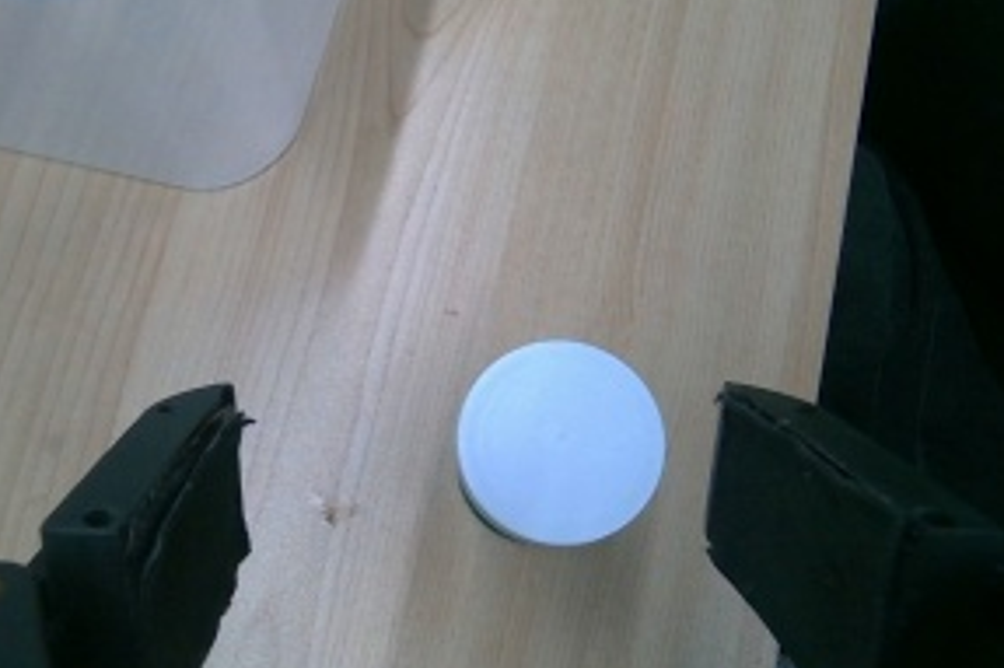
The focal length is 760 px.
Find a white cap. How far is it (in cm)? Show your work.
Position in the image: (561, 442)
Edge pixels: (456, 442), (666, 442)
Apparent size = 666 - 456 = 210 px
Actual size ≈ 4.0 cm
Distance = focal length × actual size / apparent size = 760 × 4.0 / 210 = 14.5 cm
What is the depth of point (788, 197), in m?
0.209
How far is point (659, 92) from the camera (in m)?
0.218
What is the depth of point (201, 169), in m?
0.214
